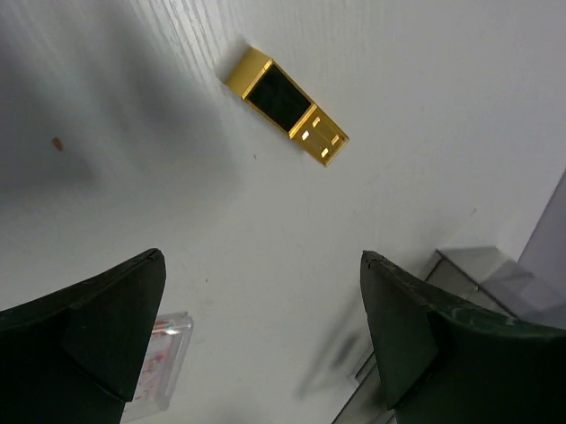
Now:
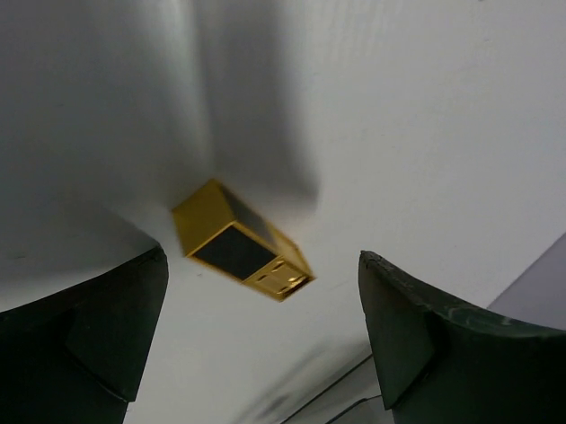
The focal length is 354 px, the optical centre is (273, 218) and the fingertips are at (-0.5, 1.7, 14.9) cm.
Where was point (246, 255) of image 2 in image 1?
[287, 102]
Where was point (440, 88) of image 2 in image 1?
out of view
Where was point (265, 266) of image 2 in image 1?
[304, 117]
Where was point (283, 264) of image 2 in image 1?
[320, 117]
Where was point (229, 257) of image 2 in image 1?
[274, 103]
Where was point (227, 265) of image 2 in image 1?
[273, 113]
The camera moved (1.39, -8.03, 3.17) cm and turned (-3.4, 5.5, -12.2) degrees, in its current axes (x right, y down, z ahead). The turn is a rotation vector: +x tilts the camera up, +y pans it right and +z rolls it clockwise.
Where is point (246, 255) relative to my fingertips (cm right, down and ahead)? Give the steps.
In image 1: (287, 102)
Lens distortion: small
Without the rotation = (287, 102) rotated by (3.4, -5.5, 12.2) degrees = (280, 81)
Parallax in y = 81 − 255 = -174 px
Pixels from centre = 81 − 218 = -137 px
Depth = (focal length × move down − pixels from centre × move ahead) ÷ parallax = (354 × (-8.03) − (-137) × 3.17) ÷ (-174) = (-2842.62 − (-434.29)) ÷ (-174) = -2408.33 ÷ (-174) = 13.8 cm
Right of the camera = (x − centre x) × depth ÷ focal length = (246 − 273) × 13.8 ÷ 354 = -1.1 cm
Down from the camera = (y − centre y) × depth ÷ focal length = (255 − 218) × 13.8 ÷ 354 = 1.4 cm
Offset = (right, down, depth) − fingertips = (-1.1, 1.4, 13.8) − (-0.5, 1.7, 14.9) = (-0.6, -0.3, -1.1) cm
Between the fingers? yes
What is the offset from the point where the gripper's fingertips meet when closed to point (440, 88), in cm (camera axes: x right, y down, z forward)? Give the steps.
In image 1: out of view, so can't triangulate
Depth by eye ≈ 14.5 cm
Right of the camera = (x − centre x) × depth ÷ focal length = (440 − 273) × 14.5 ÷ 354 = 6.8 cm
Down from the camera = (y − centre y) × depth ÷ focal length = (88 − 218) × 14.5 ÷ 354 = -5.3 cm
Offset = (right, down, depth) − fingertips = (6.8, -5.3, 14.5) − (-0.5, 1.7, 14.9) = (7.3, -7.0, -0.4) cm
Between the fingers? no
